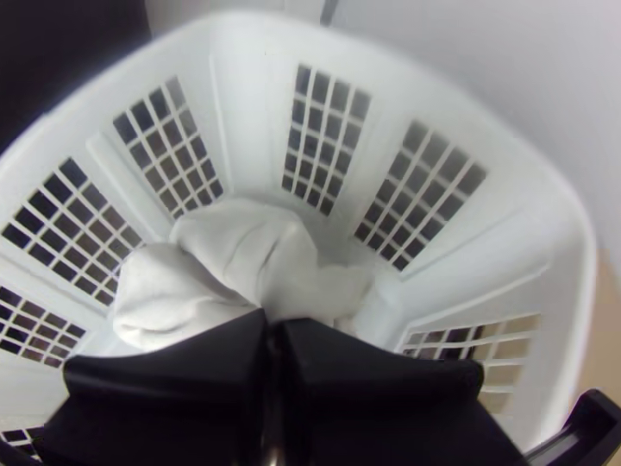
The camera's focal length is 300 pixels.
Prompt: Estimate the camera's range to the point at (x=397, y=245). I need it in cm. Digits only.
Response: 34.2

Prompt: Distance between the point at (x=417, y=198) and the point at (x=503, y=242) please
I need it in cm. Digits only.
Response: 9.7

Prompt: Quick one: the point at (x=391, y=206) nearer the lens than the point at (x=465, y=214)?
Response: No.

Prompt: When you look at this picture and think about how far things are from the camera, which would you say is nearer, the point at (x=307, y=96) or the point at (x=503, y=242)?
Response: point at (x=503, y=242)

